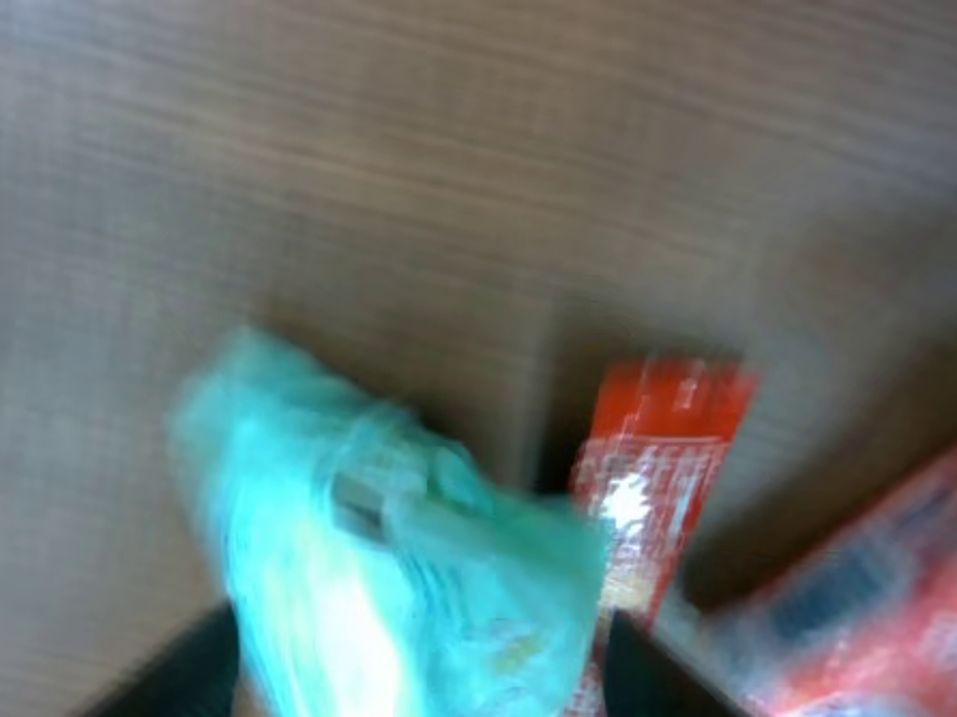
Which way must you shift to be aligned with the red packet at (x=672, y=400): left or right? right
In the gripper frame, how far must I translate up or down so I'm aligned with the red packet at (x=672, y=400) in m? up 0.012 m
The red packet at (x=672, y=400): how far in front of the fingers, along the direction the hand points in m? approx. 0.051 m
